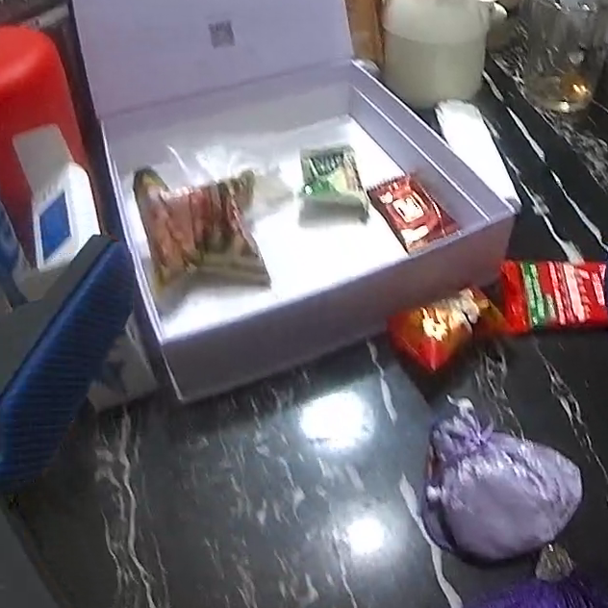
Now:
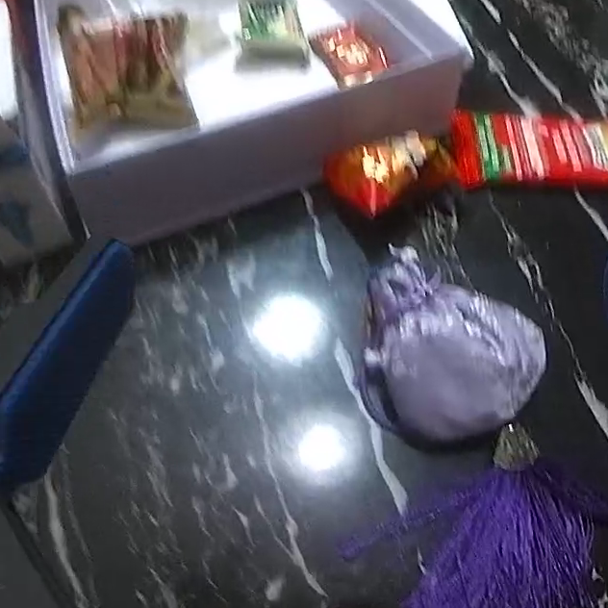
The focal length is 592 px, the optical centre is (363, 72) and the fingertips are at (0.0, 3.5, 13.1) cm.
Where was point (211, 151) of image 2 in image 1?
[287, 315]
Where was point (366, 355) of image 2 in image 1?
[427, 490]
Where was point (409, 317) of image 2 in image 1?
[465, 463]
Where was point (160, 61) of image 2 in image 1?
[233, 225]
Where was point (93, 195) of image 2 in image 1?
[181, 355]
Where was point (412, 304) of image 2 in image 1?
[468, 451]
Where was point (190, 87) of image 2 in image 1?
[260, 244]
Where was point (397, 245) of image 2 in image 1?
[455, 396]
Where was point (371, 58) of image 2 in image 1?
[426, 212]
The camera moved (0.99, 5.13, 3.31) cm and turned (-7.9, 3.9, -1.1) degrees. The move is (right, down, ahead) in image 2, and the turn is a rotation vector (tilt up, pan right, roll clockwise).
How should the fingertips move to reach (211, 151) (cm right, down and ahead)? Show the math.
Match in image 1: (287, 315)
Lens distortion: too large to triangulate
Depth by eye ≈ 27.0 cm
Right of the camera ≈ -7.1 cm
Down from the camera ≈ 3.7 cm
Offset = (right, down, depth) − fingertips = (-7.1, 3.7, 27.0) − (0.0, 3.5, 13.1) = (-7.1, 0.2, 13.9) cm
Is that point where the fingertips would close? no
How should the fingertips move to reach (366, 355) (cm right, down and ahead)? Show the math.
Match in image 1: (427, 490)
Lens distortion: too large to triangulate
Depth by eye ≈ 22.4 cm
Right of the camera ≈ 0.1 cm
Down from the camera ≈ 11.7 cm
Offset = (right, down, depth) − fingertips = (0.1, 11.7, 22.4) − (0.0, 3.5, 13.1) = (0.1, 8.2, 9.3) cm
Is that point where the fingertips would close? no
